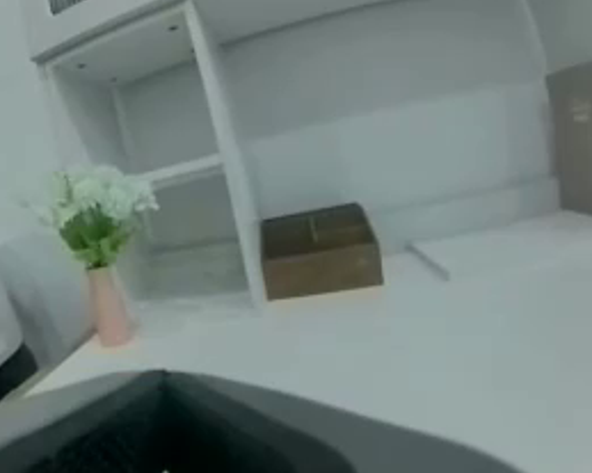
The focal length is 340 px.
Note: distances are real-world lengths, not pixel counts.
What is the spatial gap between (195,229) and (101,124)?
305 millimetres

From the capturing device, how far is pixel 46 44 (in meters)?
0.41

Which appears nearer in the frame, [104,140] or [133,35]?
[133,35]

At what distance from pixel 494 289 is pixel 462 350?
15.5 cm

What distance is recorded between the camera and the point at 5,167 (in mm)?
690

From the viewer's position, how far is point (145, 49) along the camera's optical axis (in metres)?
0.51

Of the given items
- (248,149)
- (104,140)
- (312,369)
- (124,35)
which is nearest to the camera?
(312,369)

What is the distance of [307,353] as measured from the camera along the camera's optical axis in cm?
41.0

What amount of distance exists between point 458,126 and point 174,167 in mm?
568

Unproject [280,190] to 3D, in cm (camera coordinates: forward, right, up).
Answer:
(72.0, -3.1, 9.4)

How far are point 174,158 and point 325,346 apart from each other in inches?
19.94

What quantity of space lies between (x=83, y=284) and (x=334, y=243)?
64.1 cm

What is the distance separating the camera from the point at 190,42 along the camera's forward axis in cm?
54.7

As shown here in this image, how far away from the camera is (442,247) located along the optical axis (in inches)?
26.06

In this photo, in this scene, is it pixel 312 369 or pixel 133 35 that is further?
pixel 133 35

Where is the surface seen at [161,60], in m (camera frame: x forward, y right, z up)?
(0.591, -0.249, 0.350)

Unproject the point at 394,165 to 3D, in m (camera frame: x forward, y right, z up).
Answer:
(0.713, 0.201, 0.139)

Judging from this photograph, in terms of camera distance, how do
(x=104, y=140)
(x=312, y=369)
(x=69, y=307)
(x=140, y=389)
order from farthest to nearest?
(x=69, y=307), (x=104, y=140), (x=312, y=369), (x=140, y=389)

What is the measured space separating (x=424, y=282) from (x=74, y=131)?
0.62 metres

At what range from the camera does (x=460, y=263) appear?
57.9 cm

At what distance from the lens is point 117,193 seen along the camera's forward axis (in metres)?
0.39

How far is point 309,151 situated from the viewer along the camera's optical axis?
703mm

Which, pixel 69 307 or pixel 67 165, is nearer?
pixel 67 165
